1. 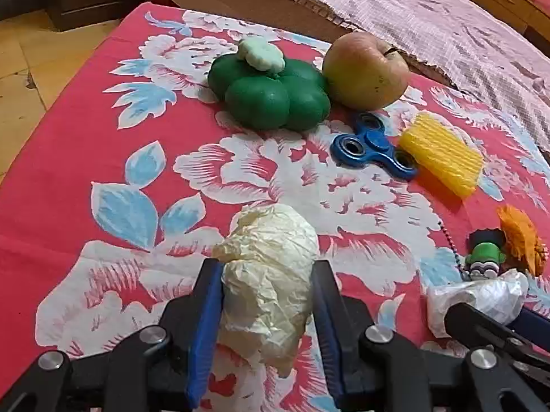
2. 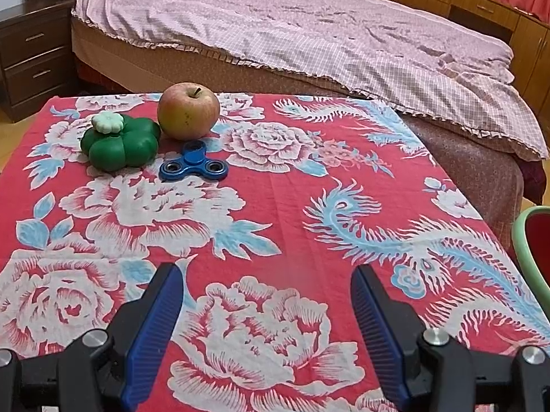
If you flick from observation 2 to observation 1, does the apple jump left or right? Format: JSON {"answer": "right"}
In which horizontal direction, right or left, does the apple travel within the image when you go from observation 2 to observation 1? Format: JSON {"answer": "right"}
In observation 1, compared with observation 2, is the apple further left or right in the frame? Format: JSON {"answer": "right"}
